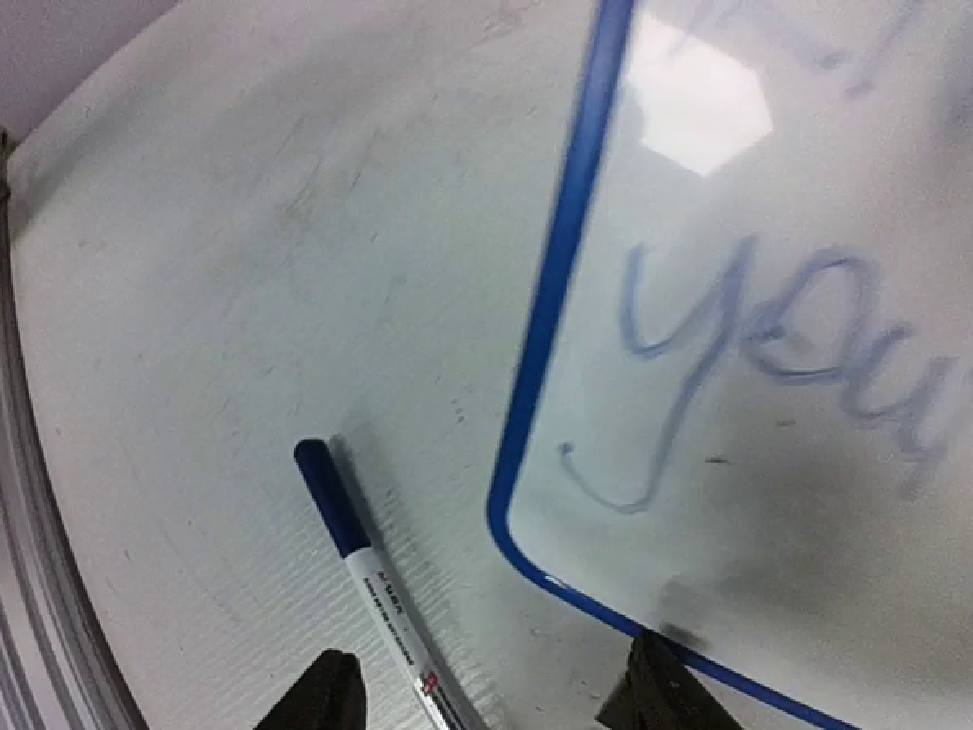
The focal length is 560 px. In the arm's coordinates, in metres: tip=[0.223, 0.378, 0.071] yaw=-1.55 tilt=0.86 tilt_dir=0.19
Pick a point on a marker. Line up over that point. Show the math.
Marker: at (314, 459)
Going straight down, the gripper lands at: (543, 648)
Error right in the image ≈ -0.077 m
Error up in the image ≈ 0.063 m
Image right, in the arm's axes = (cos(yaw), sin(yaw)) = (cos(-1.55), sin(-1.55)) = (0.021, -1.000)
Image up, in the arm's axes = (-sin(yaw), cos(yaw)) = (1.000, 0.021)
Move = error right × image right + error up × image up = -0.077 × (0.021, -1.000) + 0.063 × (1.000, 0.021) = (0.061, 0.078) m
Goal = tip + move = (0.223, 0.378) + (0.061, 0.078) = (0.284, 0.456) m
Length of the move = √(0.061² + 0.078²) = 0.099 m
Lined up before the move (within 0.02 m)? 0.099 ≥ 0.02, so no
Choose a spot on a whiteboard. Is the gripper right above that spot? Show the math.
Whiteboard: at (761, 457)
Going straight down, the gripper lands at: (543, 648)
Error right in the image ≈ 0.048 m
Error up in the image ≈ 0.036 m
Image right, in the arm's axes = (cos(yaw), sin(yaw)) = (cos(-1.55), sin(-1.55)) = (0.021, -1.000)
Image up, in the arm's axes = (-sin(yaw), cos(yaw)) = (1.000, 0.021)
Move = error right × image right + error up × image up = 0.048 × (0.021, -1.000) + 0.036 × (1.000, 0.021) = (0.037, -0.047) m
Goal = tip + move = (0.223, 0.378) + (0.037, -0.047) = (0.260, 0.331) m
Length of the move = √(0.037² + (-0.047)²) = 0.060 m
Lined up (within 0.02 m)? 0.060 ≥ 0.02, so no
